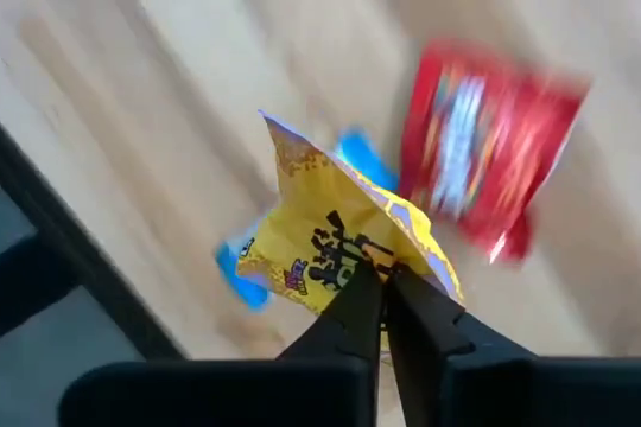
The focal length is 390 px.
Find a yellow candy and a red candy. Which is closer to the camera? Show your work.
Yellow candy: pixel (325, 242), depth: about 10.6 cm
Red candy: pixel (486, 141), depth: about 16.4 cm
Comparison: 10.6 < 16.4
Closer: yellow candy
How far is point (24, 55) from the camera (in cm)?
18.0
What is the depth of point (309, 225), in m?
0.108
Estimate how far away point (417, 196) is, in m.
0.167
